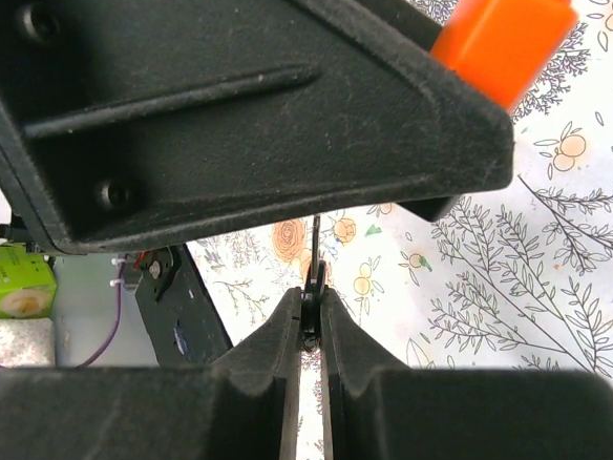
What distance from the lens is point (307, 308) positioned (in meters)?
0.122

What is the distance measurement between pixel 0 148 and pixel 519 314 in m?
0.198

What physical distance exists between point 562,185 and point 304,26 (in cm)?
16.2

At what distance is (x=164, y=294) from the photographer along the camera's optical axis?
0.464 meters

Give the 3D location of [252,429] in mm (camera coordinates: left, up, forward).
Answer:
(6, -23, 47)

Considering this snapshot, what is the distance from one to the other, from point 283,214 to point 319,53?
2.7 cm

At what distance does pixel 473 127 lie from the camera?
0.210 ft

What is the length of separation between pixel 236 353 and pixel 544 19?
0.080m

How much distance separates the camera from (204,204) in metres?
0.081

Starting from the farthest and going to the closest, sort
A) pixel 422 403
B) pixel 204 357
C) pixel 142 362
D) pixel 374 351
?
pixel 142 362 → pixel 204 357 → pixel 374 351 → pixel 422 403

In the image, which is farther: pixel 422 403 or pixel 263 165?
pixel 263 165

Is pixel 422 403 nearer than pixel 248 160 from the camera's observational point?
Yes

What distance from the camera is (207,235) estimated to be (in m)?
0.077

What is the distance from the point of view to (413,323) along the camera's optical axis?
228 mm

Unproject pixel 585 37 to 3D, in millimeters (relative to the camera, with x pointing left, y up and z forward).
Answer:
(-122, 84, 178)

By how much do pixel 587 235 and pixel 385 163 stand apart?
146mm

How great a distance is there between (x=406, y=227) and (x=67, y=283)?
73.5cm

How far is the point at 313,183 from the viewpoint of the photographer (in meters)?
0.075

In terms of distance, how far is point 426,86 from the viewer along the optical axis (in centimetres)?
6.3

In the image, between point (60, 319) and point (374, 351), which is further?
point (60, 319)

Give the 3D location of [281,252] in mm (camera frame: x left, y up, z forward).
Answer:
(19, -17, 317)

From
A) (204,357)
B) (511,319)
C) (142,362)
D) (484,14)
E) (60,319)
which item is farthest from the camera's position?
(60,319)

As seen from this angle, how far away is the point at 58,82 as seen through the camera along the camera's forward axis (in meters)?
0.073
